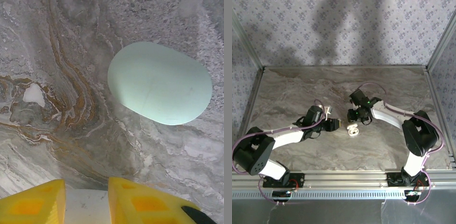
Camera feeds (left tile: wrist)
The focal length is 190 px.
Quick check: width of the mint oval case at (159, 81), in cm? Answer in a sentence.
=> The real width of the mint oval case at (159, 81) is roughly 4.1 cm.
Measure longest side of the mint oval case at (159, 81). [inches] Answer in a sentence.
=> In the real world, the longest dimension of the mint oval case at (159, 81) is about 2.3 in.
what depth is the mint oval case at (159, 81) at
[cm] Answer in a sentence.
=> From where the picture was taken, the mint oval case at (159, 81) is about 10.5 cm away.
